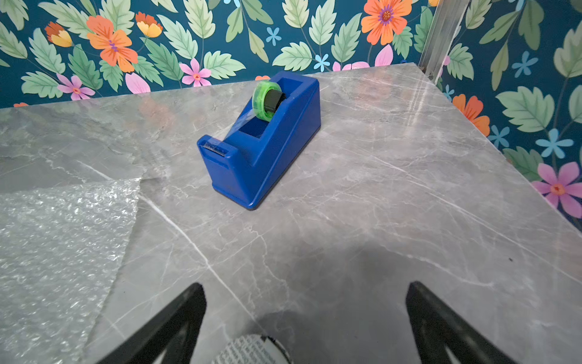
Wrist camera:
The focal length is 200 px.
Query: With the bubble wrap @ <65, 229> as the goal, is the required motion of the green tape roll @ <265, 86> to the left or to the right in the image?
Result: left
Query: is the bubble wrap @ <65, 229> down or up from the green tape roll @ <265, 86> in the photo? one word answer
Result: down
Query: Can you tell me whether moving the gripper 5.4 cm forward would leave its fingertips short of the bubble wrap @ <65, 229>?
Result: yes
